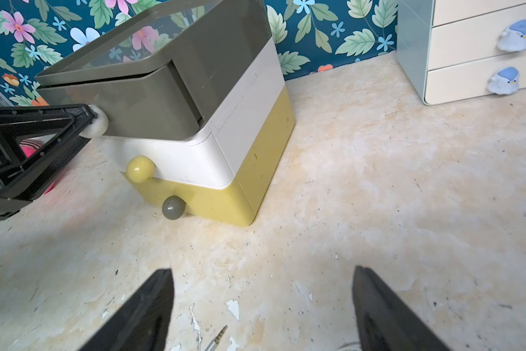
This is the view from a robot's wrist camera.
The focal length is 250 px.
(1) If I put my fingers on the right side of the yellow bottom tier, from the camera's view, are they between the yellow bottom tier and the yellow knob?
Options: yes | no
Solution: no
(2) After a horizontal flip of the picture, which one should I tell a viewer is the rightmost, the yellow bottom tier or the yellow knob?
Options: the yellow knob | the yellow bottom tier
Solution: the yellow knob
